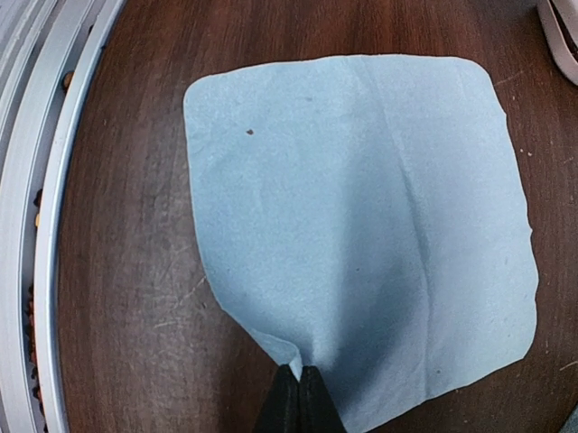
<question>What depth would a depth sensor at the camera report for the spot at [515, 144]? Report lengths in millimeters. Number only.</question>
<answer>112</answer>
<question>Less than 70 millimeters from the camera: is that where the spot at [89, 290] is?</question>
<answer>No</answer>
<question>What depth does the camera see the spot at [263, 46] at? Report lengths in millimeters. Number only.</question>
<answer>108</answer>
<question>Tell me how far it is between the spot at [515, 144] and the spot at [263, 46]. Report lengths in millimeters. Number only.</question>
<answer>118</answer>
